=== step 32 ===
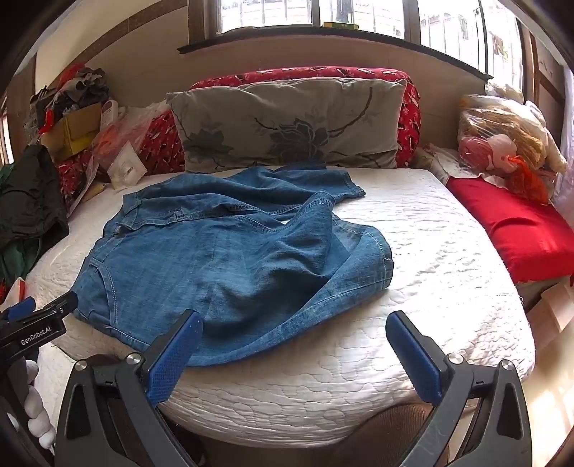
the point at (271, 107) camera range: 47.7 centimetres.
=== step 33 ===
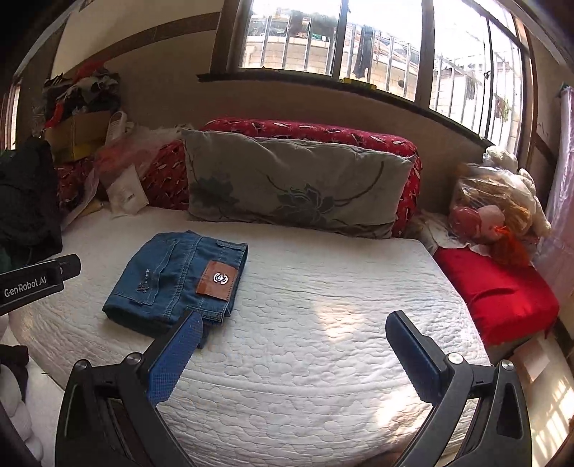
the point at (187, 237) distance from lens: 40.8 centimetres.
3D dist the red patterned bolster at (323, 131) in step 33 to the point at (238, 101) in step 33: 41.2 centimetres.
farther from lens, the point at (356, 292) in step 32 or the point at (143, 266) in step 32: The point at (143, 266) in step 32.
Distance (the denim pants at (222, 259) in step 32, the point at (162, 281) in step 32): 9.7 centimetres.
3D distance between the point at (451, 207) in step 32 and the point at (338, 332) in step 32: 41.6 centimetres.
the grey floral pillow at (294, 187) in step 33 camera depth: 57.2 centimetres.
